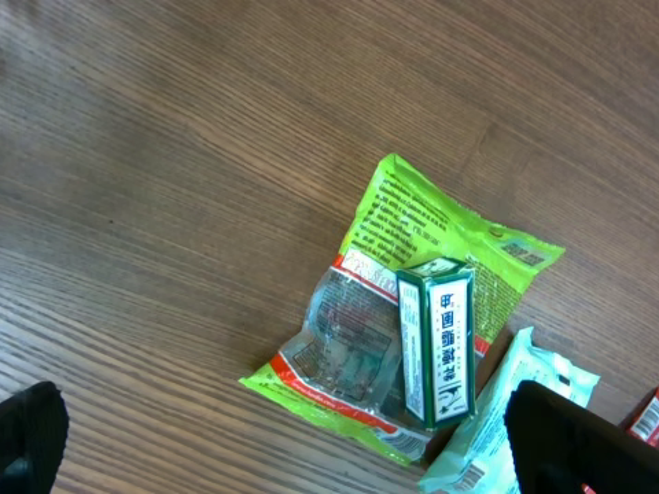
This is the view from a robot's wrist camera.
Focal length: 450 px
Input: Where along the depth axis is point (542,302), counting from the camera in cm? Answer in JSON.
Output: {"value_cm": 32.7}
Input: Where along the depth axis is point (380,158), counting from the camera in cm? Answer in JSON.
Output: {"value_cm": 27.6}
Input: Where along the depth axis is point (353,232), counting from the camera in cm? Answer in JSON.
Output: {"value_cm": 25.1}
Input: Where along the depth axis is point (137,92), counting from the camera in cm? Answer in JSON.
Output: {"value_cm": 23.0}
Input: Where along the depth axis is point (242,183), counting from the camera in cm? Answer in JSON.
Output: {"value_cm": 25.4}
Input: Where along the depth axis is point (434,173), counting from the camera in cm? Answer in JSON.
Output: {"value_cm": 28.7}
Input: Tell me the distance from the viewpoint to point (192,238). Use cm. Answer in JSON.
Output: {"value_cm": 25.0}
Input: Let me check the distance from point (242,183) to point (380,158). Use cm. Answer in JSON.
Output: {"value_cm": 8.6}
